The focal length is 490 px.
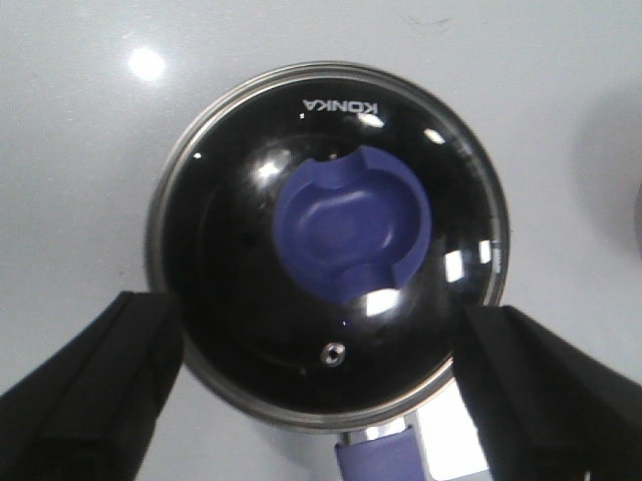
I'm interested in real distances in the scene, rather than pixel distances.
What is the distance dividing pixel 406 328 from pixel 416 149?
0.084 m

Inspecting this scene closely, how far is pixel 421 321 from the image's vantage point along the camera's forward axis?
0.221 meters

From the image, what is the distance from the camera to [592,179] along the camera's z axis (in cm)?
34.5

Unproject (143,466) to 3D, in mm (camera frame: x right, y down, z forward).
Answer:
(-105, 147, 294)

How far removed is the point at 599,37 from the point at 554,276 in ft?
0.587

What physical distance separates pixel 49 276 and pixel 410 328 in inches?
8.76

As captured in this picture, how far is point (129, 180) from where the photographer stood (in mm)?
315

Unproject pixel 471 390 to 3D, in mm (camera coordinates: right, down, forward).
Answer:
(29, 33, 96)

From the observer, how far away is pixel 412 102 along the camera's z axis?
242 mm

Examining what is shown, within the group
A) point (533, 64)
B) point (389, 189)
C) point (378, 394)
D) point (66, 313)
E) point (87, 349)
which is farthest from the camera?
point (533, 64)

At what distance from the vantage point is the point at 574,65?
356mm

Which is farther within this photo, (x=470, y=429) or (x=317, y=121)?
(x=470, y=429)

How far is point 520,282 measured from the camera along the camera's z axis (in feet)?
1.083

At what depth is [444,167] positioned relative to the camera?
237 mm

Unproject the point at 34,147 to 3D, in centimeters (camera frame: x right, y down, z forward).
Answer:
(-18.1, -4.4, 31.3)

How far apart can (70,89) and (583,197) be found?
35.0 cm

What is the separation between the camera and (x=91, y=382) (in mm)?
76

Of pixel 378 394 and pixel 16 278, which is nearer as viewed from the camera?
pixel 378 394

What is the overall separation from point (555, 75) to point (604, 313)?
168mm

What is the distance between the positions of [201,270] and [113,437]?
15.5cm

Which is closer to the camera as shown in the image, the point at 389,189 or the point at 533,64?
the point at 389,189

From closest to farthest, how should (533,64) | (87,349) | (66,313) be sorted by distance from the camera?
(87,349) → (66,313) → (533,64)

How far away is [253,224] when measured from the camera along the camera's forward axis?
222mm
